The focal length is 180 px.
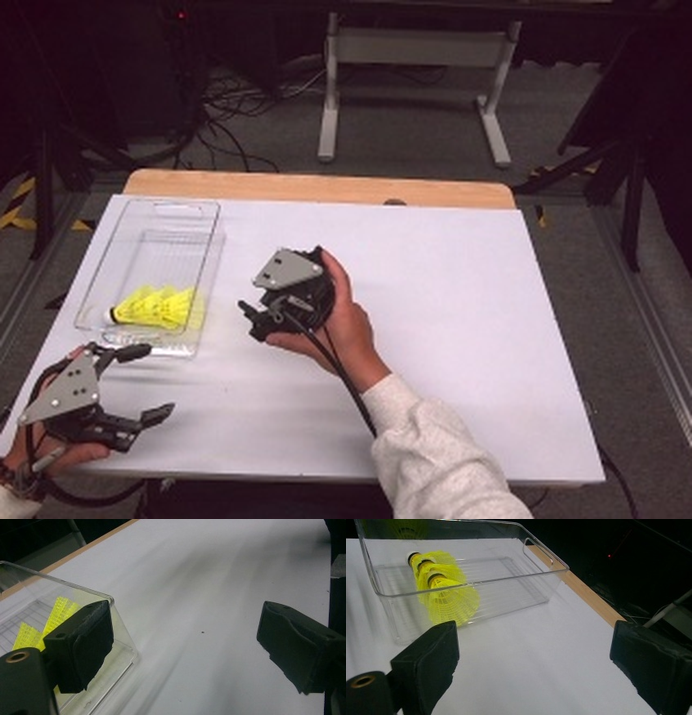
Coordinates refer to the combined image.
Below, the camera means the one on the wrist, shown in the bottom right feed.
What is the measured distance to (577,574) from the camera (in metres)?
1.526

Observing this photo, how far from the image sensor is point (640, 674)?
0.074m

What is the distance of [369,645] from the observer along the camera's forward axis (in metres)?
0.192

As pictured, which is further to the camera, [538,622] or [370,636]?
[538,622]

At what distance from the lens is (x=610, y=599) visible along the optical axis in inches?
68.61

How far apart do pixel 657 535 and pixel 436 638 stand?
1.140 m

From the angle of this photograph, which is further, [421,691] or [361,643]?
[361,643]

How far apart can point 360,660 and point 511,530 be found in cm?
31.9

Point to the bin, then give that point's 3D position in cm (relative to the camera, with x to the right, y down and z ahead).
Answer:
[537,564], at (4.7, -12.6, 42.7)

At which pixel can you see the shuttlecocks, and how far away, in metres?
[444,589], 0.174 metres

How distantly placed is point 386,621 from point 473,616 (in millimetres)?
105

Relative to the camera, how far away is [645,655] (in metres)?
0.072

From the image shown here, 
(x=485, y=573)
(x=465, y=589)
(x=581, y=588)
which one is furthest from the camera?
(x=581, y=588)

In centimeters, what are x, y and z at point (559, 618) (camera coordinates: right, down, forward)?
(7.3, 0.2, 32.1)

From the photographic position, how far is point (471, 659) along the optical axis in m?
0.217

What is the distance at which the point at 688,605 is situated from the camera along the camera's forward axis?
4.077 ft

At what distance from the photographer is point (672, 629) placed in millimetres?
1369

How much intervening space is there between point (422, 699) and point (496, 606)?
0.201 meters

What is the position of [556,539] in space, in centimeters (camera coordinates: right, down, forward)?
(28.6, -58.9, 135.3)
